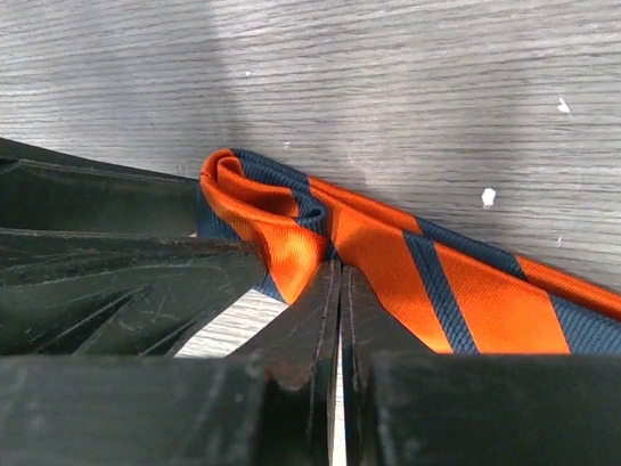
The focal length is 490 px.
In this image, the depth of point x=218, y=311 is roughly 5.8 inches.
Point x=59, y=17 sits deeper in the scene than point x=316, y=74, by 1.4 inches.
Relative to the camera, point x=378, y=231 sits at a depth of 5.4 inches.
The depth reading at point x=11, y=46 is 7.5 inches.
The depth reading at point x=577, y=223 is 4.7 inches.
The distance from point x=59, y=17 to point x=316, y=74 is 3.9 inches.
